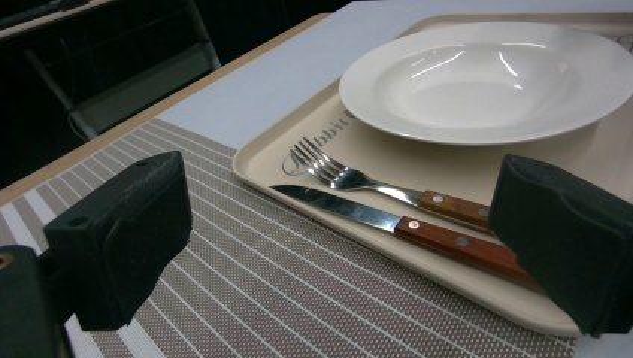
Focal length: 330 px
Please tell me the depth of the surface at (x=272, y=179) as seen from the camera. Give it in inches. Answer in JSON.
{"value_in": 10.4}

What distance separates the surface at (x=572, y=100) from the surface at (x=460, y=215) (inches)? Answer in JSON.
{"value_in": 4.9}

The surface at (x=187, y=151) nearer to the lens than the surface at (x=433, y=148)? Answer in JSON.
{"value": false}

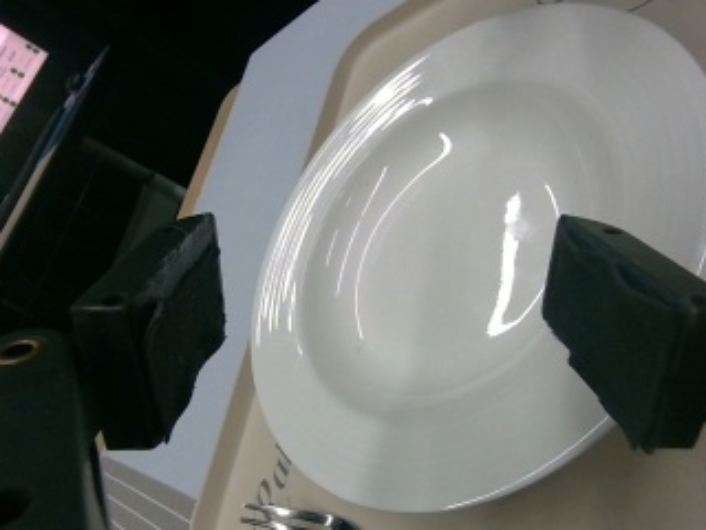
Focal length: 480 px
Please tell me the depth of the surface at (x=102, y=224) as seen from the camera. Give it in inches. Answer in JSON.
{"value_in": 68.8}

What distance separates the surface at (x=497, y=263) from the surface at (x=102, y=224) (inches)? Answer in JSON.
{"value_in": 72.2}

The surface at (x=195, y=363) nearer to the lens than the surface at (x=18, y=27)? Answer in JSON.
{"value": true}

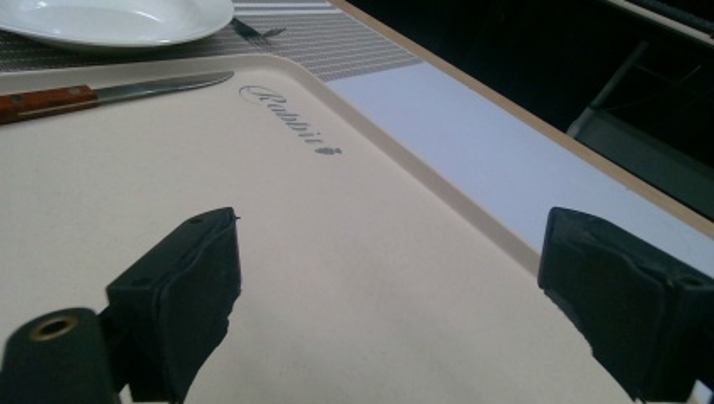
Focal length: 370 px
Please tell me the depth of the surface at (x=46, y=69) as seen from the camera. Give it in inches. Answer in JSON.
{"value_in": 8.8}

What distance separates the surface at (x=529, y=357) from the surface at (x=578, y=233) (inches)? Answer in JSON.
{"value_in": 5.3}

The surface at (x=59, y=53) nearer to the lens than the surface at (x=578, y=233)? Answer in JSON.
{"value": false}

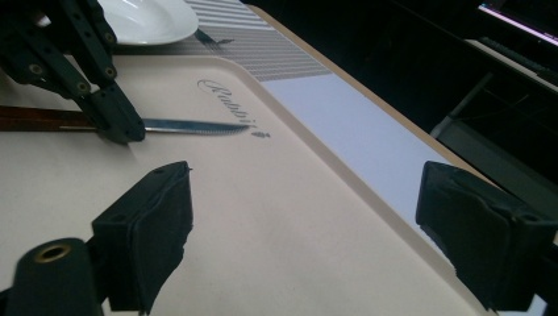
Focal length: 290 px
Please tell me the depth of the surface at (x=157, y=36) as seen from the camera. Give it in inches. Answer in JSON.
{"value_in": 12.3}

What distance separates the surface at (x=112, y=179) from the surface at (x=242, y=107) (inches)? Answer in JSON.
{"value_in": 6.1}

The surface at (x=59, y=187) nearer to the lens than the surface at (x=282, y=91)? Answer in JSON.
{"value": true}

